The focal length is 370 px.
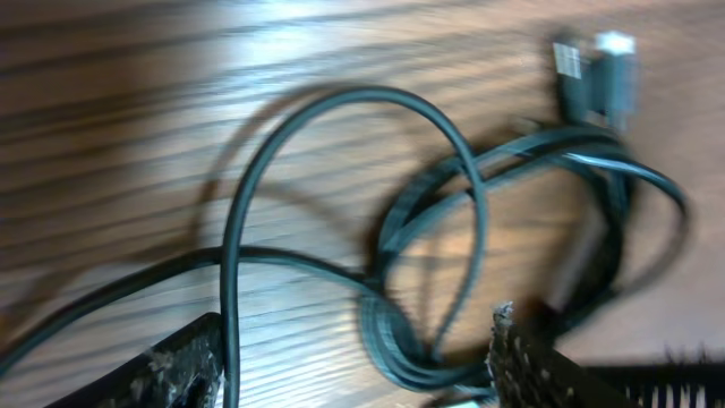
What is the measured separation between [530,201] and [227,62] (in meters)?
0.131

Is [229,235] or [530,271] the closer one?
[229,235]

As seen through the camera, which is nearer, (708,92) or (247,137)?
(247,137)

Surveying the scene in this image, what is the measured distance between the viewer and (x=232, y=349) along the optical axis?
0.104 m

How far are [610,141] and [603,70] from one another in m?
0.032

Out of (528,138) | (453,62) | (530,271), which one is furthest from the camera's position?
(530,271)

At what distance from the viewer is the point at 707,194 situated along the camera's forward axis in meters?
0.229

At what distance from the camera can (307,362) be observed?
0.462ft

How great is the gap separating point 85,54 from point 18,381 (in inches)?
3.51

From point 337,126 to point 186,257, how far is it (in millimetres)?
57

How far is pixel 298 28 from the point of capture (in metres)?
0.094

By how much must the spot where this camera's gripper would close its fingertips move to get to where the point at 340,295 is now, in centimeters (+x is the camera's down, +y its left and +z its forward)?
(-0.1, 0.8, 3.9)

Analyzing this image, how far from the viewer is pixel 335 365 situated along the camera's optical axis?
0.486 feet

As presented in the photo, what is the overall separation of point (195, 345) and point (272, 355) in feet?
0.188

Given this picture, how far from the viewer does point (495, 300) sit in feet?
0.582

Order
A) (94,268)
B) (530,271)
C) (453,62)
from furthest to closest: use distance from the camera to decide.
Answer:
1. (530,271)
2. (453,62)
3. (94,268)

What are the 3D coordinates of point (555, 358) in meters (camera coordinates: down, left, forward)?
(0.029, -0.037, 0.070)

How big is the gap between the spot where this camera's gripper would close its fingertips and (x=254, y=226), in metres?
0.044

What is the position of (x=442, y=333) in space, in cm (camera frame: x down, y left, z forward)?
(6.0, -3.6, 17.0)

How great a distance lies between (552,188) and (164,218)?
0.151 meters

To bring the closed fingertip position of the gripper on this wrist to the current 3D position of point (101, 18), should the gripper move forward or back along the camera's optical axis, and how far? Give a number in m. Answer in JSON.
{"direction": "back", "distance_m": 0.018}

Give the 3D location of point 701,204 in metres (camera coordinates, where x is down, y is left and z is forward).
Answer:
(0.000, -0.215, 0.232)

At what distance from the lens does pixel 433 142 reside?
0.410 feet

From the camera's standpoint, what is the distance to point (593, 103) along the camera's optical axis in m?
0.148

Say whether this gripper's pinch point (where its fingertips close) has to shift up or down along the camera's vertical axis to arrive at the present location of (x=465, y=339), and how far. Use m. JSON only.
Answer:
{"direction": "down", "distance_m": 0.032}

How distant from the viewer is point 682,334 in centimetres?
31.7
